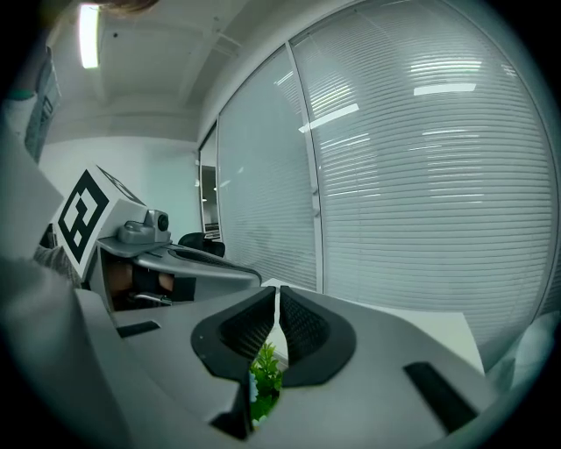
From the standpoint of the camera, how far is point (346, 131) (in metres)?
0.452

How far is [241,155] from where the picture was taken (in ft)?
3.173

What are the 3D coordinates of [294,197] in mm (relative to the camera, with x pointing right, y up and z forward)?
(68, 128, 669)

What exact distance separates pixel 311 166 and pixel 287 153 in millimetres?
194

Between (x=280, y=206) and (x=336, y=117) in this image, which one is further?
(x=280, y=206)

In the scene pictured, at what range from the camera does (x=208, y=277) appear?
0.089 m

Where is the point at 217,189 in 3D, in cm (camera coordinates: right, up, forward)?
(-67.6, 35.4, 132.8)

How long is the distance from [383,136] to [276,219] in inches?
25.32

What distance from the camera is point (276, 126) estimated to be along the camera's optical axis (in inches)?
27.39

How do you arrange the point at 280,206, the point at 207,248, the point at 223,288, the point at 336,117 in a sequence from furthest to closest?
the point at 207,248 → the point at 280,206 → the point at 336,117 → the point at 223,288

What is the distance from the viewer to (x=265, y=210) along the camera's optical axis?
2.720ft

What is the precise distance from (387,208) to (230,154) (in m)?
1.234

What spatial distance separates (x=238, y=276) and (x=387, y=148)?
579mm

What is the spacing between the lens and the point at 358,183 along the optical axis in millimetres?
456

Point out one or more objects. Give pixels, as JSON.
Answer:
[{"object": "green leaves", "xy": [266, 372]}]

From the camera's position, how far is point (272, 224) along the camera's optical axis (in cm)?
80.0

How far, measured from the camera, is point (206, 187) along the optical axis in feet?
6.793

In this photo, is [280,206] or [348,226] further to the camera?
[280,206]
